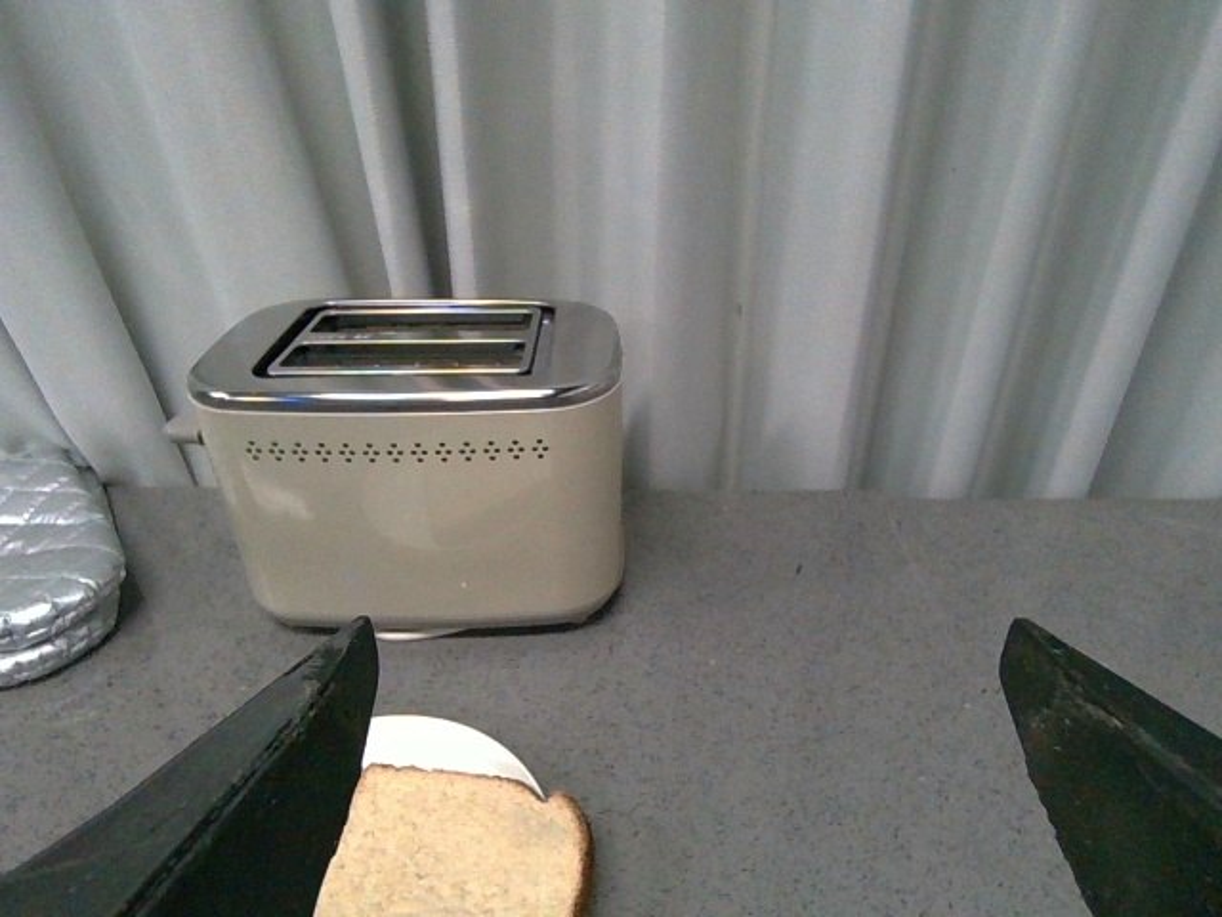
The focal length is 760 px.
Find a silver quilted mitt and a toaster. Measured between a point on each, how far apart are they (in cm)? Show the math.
Silver quilted mitt: pixel (62, 554), depth ≈ 51.4 cm
Toaster: pixel (417, 453), depth ≈ 42.0 cm
Difference across the image ≈ 27.6 cm
Depth difference = 51.4 - 42.0 = 9.4 cm
Straight-line distance = sqrt(difference across the image^2 + depth difference^2) = sqrt(27.6^2 + 9.4^2) = 29.2 cm
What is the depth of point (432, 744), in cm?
41.2
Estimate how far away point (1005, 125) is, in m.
0.521
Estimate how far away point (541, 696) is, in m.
0.462
